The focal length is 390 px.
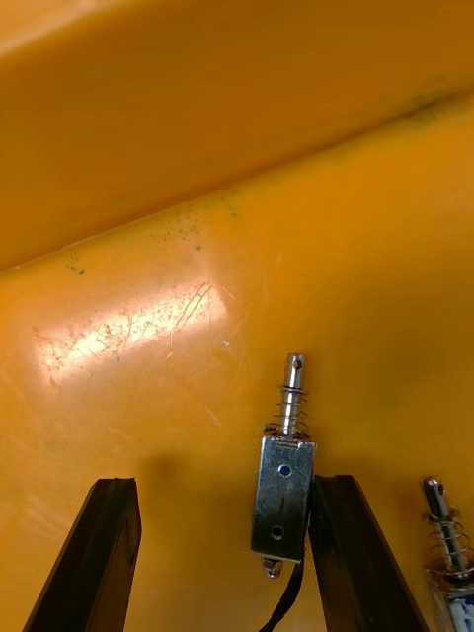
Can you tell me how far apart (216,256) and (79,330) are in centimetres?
5.0

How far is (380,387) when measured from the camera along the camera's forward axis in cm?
11.2

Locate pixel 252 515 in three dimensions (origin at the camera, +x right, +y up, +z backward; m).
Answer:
(0.007, -0.061, -0.113)

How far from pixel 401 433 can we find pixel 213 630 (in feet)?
0.261

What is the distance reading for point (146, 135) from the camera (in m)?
0.087

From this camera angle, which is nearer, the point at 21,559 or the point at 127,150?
the point at 127,150

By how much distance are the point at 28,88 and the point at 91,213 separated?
0.048 meters

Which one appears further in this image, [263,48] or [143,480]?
[143,480]

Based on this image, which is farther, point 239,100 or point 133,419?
point 133,419

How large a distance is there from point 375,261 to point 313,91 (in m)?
0.051

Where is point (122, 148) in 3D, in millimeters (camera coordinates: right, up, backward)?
(-24, 36, -89)

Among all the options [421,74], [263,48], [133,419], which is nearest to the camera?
[263,48]

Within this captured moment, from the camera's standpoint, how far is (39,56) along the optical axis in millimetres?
61

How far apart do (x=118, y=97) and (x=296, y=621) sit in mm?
141

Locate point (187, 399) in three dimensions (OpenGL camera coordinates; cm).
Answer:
(-1.2, -2.8, -11.9)

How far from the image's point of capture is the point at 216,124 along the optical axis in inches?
3.61

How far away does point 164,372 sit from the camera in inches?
4.73

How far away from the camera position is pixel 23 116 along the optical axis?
71 millimetres

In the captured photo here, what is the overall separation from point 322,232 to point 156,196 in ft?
0.167

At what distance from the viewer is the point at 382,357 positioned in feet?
0.371

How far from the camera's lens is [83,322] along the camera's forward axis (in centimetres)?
12.4

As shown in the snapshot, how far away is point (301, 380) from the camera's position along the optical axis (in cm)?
11.3

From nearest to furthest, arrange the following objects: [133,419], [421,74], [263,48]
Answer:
1. [263,48]
2. [421,74]
3. [133,419]
